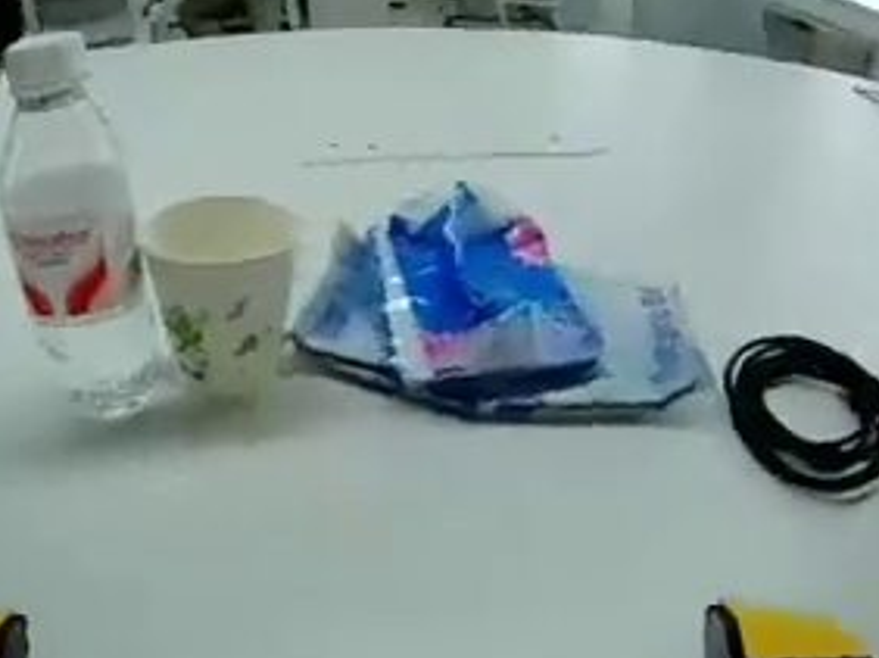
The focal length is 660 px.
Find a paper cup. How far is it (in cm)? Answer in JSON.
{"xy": [222, 294], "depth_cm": 27.3}
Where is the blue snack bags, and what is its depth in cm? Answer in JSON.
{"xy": [487, 313], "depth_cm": 32.2}
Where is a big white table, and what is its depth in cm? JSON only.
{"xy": [375, 612], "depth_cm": 22.7}
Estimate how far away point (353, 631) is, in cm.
22.0
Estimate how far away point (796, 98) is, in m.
0.92
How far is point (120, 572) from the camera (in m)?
0.23
